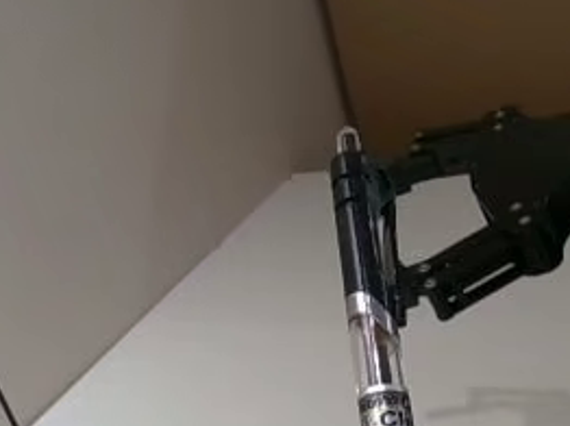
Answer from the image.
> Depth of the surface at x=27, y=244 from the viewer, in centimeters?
61.8 cm.
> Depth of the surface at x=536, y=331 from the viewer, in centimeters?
56.9 cm.
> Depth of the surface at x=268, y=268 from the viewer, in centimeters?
75.1 cm.
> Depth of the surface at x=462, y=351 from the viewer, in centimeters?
56.8 cm.
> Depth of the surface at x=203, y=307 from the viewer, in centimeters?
70.8 cm.
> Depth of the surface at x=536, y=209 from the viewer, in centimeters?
31.8 cm.
